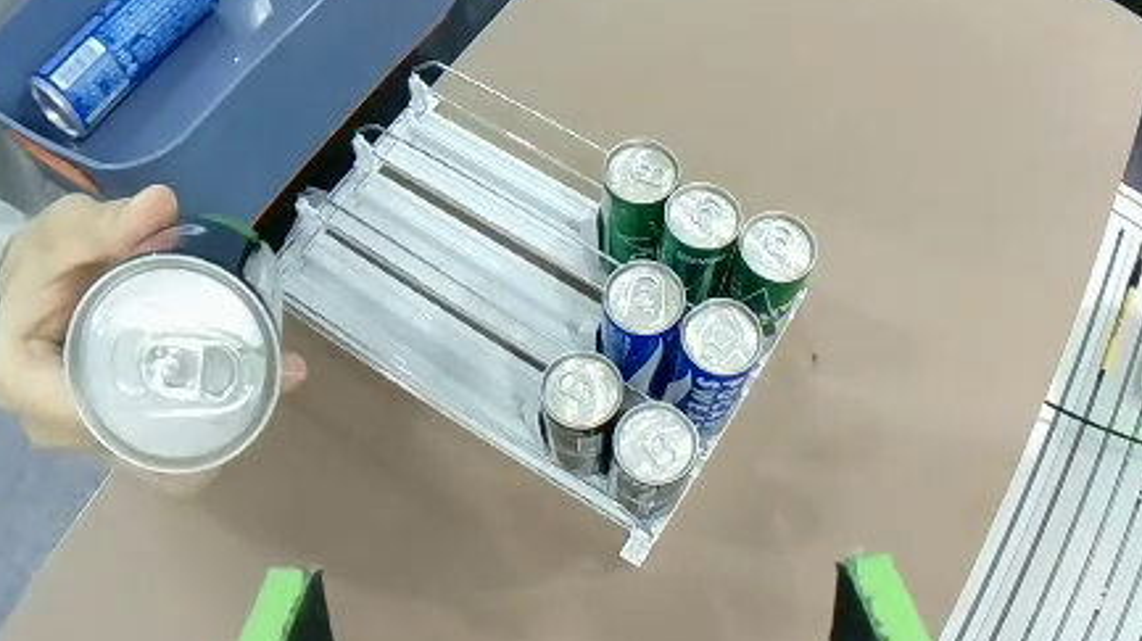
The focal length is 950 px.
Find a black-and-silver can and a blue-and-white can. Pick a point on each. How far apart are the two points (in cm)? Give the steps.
Black-and-silver can: at (584, 394), depth ~ 58.2 cm
Blue-and-white can: at (718, 354), depth ~ 57.5 cm
Offset in the image plane ~ 8.6 cm
Depth offset = 58.2 - 57.5 = 0.7 cm
Straight-line distance = sqrt(offset in the image plane**2 + depth offset**2) = sqrt(8.6**2 + 0.7**2) = 8.6 cm
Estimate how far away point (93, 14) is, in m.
0.582
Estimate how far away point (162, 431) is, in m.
0.299
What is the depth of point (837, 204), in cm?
79.0
